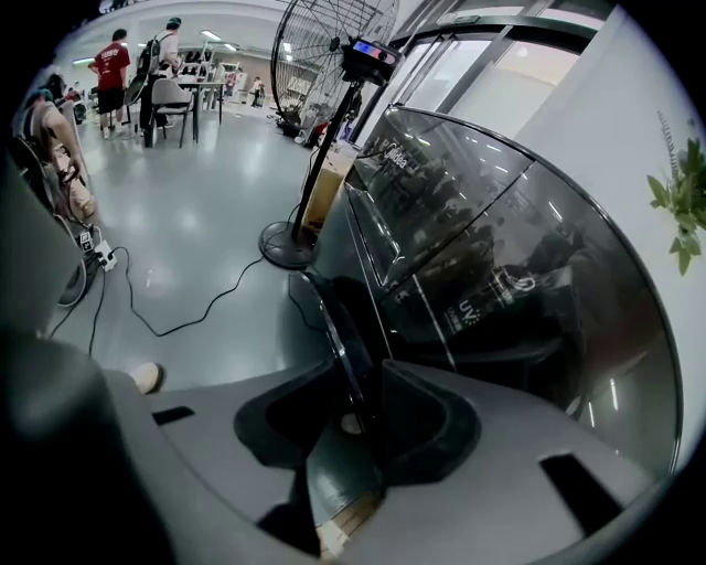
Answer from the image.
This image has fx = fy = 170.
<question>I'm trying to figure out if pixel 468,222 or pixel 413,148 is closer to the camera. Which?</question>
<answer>Pixel 468,222</answer>
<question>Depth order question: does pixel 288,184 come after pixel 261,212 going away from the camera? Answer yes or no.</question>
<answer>Yes</answer>
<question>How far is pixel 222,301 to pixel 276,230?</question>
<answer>About 579 mm</answer>
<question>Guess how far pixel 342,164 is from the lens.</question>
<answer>About 1049 mm</answer>
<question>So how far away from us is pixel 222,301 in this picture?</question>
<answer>About 669 mm</answer>
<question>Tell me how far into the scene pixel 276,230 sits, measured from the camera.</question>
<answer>About 1029 mm</answer>
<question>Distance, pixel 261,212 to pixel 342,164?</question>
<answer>About 691 mm</answer>
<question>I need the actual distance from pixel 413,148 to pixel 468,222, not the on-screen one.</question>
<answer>About 84 mm</answer>
